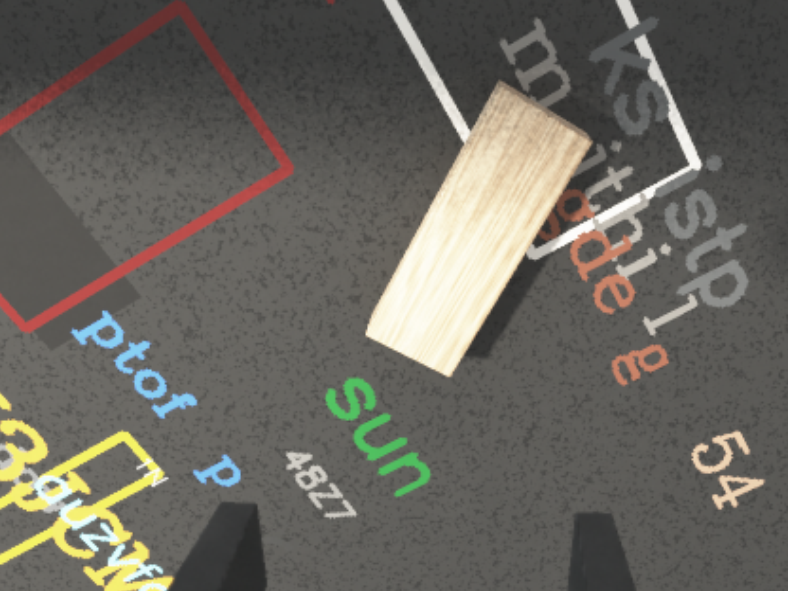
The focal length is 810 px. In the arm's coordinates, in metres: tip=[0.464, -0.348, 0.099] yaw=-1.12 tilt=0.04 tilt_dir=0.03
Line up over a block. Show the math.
Block: pixel (478, 230)
Going straight down, the gripper lands at: (450, 249)
Offset right in the picture ≈ 0.009 m
Offset up in the picture ≈ 0.008 m
Picture right, in the arm's axes = (cos(yaw), sin(yaw)) = (cos(-1.12), sin(-1.12)) = (0.436, -0.900)
Picture up, in the arm's axes = (-sin(yaw), cos(yaw)) = (0.900, 0.436)
Move = offset right · picture right + offset up · picture up = 0.009 · (0.436, -0.900) + 0.008 · (0.900, 0.436) = (0.011, -0.005) m
Target = tip + move = (0.464, -0.348) + (0.011, -0.005) = (0.475, -0.353) m
Length of the move = √(0.011² + (-0.005)²) = 0.012 m
Lined up before moving (within 0.02 m)? 0.012 < 0.02, so yes
